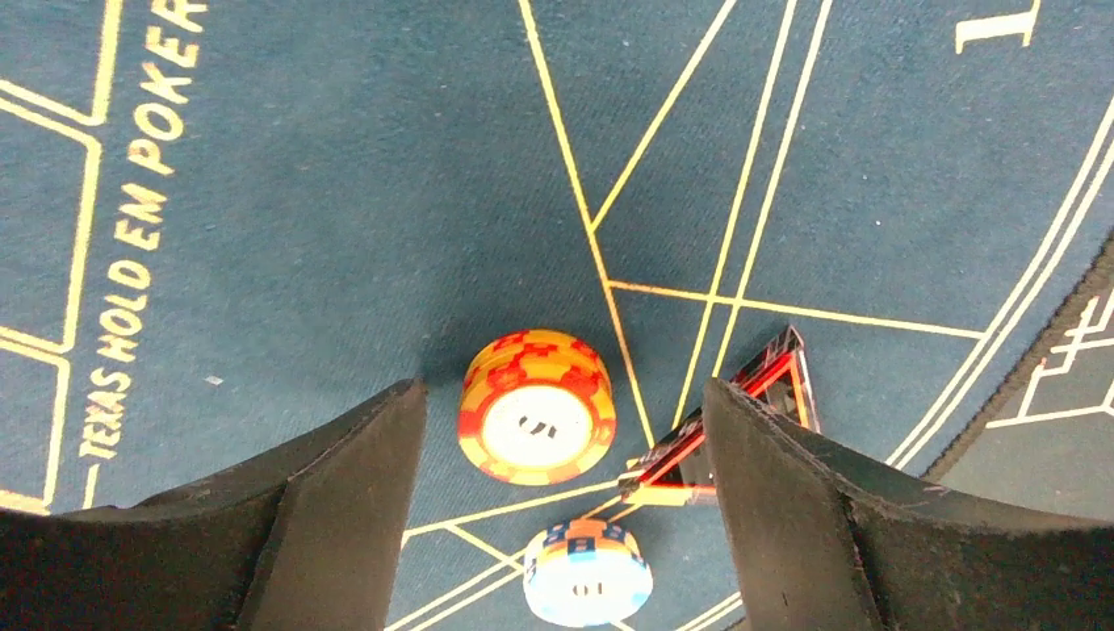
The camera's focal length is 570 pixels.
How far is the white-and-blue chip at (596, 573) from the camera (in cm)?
18.1
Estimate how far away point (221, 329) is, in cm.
14.2
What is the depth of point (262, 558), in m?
0.074
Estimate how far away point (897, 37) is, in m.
0.116
